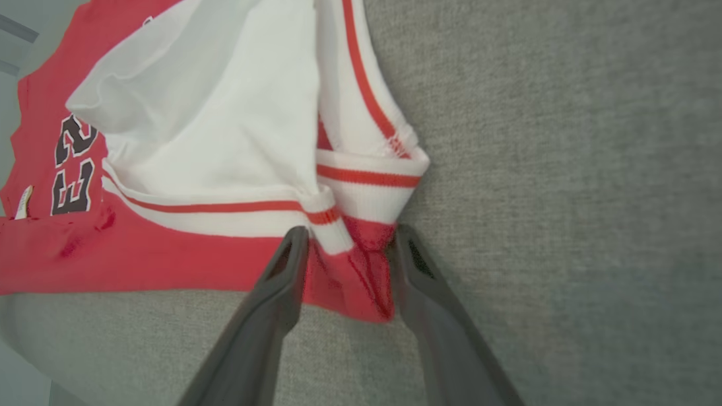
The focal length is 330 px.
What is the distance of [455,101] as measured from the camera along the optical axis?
0.325ft

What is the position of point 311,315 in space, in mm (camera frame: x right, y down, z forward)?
(-18, 40, 114)

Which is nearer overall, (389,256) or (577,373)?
(577,373)

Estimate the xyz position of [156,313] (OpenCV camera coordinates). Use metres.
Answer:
(-0.113, 0.061, 0.170)

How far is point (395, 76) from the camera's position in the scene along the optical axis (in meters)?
0.112

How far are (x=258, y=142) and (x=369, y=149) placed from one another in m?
0.049

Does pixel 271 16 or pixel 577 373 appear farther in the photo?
pixel 271 16

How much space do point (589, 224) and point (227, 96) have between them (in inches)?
5.76

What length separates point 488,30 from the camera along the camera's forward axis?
9.7 centimetres

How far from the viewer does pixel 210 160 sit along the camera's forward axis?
0.146m

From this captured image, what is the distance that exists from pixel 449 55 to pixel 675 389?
0.323 ft

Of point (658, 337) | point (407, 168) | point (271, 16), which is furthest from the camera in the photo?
point (271, 16)

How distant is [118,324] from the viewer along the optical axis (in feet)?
0.625

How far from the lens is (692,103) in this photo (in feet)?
0.240

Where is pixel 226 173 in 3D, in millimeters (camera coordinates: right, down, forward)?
(-59, -13, 140)

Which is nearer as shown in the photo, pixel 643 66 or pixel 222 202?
pixel 643 66

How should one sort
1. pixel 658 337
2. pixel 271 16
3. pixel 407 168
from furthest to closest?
pixel 271 16
pixel 407 168
pixel 658 337

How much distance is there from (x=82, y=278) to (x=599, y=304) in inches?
10.86

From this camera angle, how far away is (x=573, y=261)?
8.1cm

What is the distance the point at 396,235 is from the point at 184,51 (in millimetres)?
145

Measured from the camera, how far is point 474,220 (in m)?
0.092

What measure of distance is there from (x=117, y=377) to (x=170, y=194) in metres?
0.127

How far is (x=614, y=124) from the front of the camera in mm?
80
